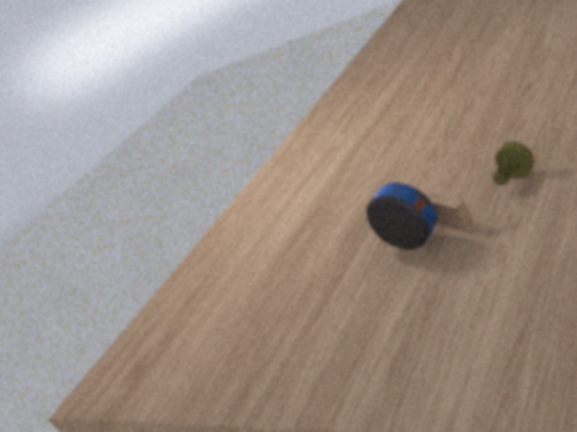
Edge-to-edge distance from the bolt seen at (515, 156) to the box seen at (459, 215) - 5.9 centimeters
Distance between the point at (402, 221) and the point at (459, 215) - 6.9 centimeters
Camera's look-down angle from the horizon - 23°
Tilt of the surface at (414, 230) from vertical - 0°
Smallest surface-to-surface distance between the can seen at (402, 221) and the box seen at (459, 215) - 0.9 centimeters
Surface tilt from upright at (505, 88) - 90°
